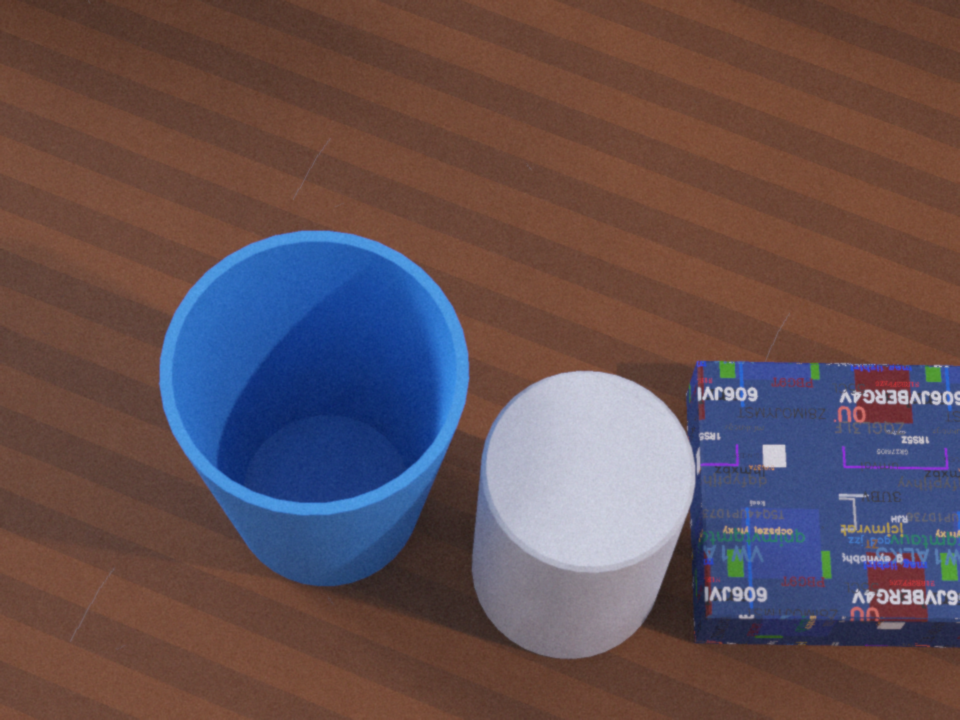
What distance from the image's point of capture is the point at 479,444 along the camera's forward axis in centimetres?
63.5

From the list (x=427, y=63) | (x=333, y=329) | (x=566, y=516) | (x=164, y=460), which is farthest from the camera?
(x=427, y=63)

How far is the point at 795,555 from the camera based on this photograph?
597mm

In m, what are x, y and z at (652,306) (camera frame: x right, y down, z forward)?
(0.052, -0.016, 0.655)

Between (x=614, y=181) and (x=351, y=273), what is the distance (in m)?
0.134

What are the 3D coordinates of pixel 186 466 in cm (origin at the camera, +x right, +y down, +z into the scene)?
(-8.6, 3.1, 63.0)

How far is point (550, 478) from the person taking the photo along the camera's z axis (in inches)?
21.41

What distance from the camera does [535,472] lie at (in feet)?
1.786

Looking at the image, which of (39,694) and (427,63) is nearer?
(39,694)

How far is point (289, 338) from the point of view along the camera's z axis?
592mm

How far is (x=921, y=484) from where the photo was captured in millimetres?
606

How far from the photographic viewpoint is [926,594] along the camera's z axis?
59.3cm

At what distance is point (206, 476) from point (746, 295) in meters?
0.202

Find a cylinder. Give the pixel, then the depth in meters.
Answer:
(579,512), 0.540 meters

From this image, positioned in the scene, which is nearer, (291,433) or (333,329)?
(333,329)

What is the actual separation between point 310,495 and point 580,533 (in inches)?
4.43

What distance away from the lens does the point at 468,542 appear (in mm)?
623

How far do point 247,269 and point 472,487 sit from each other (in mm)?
112
